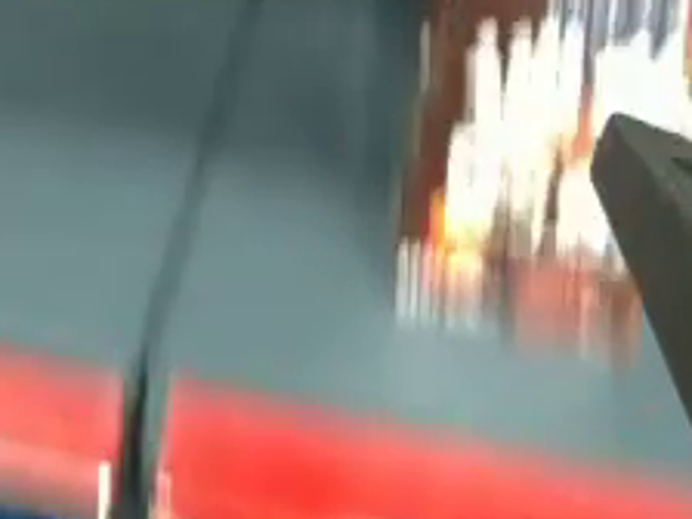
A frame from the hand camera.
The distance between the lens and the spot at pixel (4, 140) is 423 mm.
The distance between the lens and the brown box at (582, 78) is 323 mm.
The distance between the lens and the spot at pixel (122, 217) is 403 mm.
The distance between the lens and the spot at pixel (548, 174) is 347 mm.
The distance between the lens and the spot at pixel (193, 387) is 351 mm.
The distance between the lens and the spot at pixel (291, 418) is 351 mm.
